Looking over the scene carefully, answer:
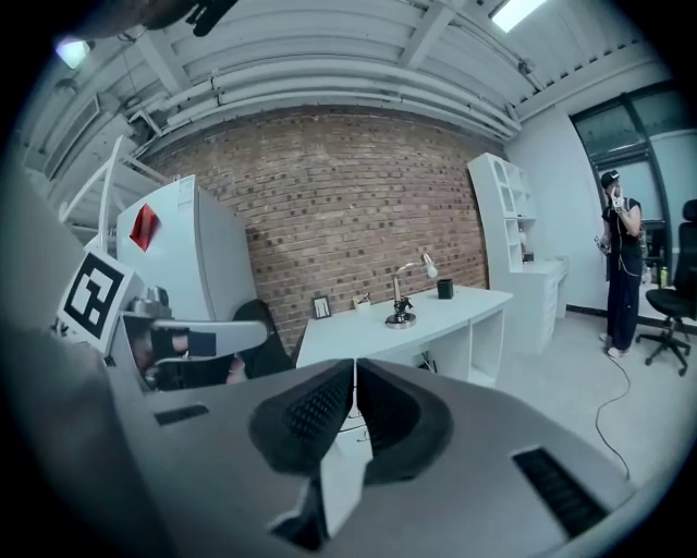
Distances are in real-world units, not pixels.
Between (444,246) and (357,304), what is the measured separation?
37.04 inches

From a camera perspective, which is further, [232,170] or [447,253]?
[447,253]

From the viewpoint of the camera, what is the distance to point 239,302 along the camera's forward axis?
27.55 inches

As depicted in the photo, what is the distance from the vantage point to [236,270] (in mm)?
735

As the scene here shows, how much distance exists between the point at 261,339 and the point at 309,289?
0.981m

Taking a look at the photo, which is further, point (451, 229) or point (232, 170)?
point (451, 229)

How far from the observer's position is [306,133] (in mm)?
1026

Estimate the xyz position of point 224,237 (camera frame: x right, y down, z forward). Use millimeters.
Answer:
(-606, -193, 651)

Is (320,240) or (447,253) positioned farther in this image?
(447,253)

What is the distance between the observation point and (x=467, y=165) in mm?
1309

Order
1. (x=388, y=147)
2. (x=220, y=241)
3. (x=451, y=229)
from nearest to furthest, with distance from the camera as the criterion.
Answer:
(x=220, y=241)
(x=388, y=147)
(x=451, y=229)

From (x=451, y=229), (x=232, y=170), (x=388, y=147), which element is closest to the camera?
(x=232, y=170)

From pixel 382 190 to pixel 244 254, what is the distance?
3.539 ft

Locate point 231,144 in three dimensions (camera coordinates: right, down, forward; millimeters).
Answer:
(-957, -1049, 900)

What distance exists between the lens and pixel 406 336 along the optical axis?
655 mm

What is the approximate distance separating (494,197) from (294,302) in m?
1.936

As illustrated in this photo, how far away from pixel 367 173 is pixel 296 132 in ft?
2.187

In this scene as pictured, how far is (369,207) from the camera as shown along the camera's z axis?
116.9cm

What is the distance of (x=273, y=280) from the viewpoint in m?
1.052

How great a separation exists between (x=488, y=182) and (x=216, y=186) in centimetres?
230.5

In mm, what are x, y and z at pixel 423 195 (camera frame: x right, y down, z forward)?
(599, -706, 1265)

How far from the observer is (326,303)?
1.109 meters

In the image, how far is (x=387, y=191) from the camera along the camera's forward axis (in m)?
1.192
